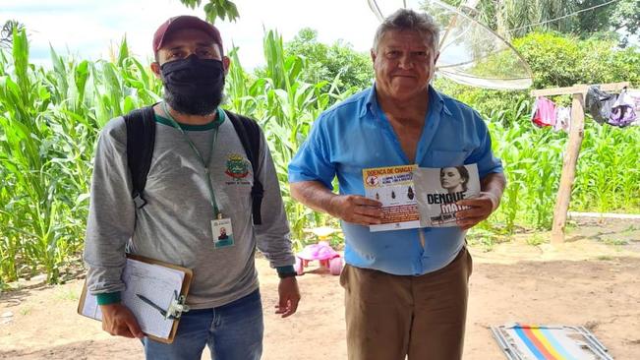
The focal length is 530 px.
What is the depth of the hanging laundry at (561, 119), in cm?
718.0
